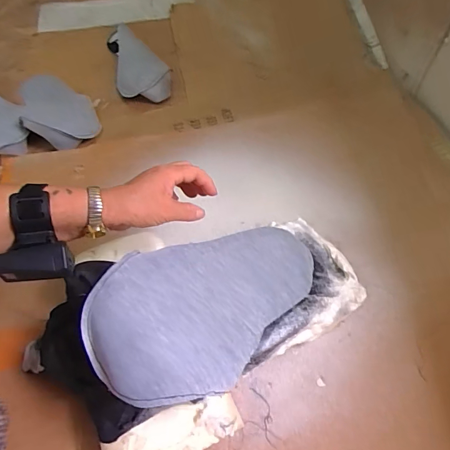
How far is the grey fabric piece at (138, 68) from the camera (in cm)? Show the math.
Edges: (108, 39), (169, 98)
Physical size ≈ 19.6 cm
Size in pixels = √((169 − 108)² + (98 − 39)²) = 85 px
Focal length ≈ 400 px
Depth = focal length × physical size / size in pixels = 400 × 19.6 / 85 = 92.2 cm
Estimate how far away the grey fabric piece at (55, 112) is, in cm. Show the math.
Edges: (20, 85), (95, 137)
Physical size ≈ 19.4 cm
Size in pixels = √((95 − 20)² + (137 − 85)²) = 91 px
Depth = focal length × physical size / size in pixels = 400 × 19.4 / 91 = 85.3 cm
